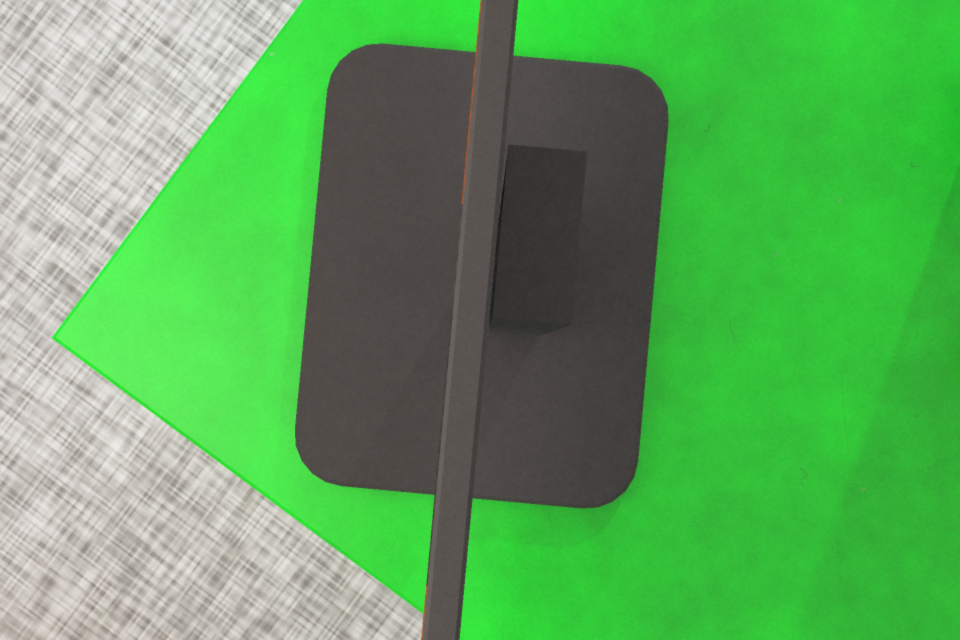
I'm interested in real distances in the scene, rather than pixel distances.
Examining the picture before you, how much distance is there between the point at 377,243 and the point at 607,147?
12.3cm

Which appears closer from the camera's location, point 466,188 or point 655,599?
point 466,188

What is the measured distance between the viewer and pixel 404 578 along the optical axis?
756 millimetres

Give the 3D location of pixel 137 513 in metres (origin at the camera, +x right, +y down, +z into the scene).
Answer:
(-0.310, 0.175, 1.376)

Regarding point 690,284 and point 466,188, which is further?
point 690,284

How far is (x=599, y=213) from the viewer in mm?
750

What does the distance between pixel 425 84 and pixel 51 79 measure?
73.8 centimetres

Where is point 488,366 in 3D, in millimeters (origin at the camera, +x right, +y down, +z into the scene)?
(4, 23, 748)

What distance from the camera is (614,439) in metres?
0.75

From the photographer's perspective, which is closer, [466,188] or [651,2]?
[466,188]

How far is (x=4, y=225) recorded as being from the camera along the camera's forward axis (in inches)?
54.42

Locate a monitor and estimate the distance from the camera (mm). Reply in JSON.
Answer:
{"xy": [405, 277], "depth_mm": 749}

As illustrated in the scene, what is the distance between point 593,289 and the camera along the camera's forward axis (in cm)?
74.9

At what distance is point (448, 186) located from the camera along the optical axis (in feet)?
2.46

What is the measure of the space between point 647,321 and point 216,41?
2.488 ft

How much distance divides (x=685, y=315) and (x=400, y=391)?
147 mm

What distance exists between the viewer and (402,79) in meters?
0.75

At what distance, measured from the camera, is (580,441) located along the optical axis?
0.75 metres
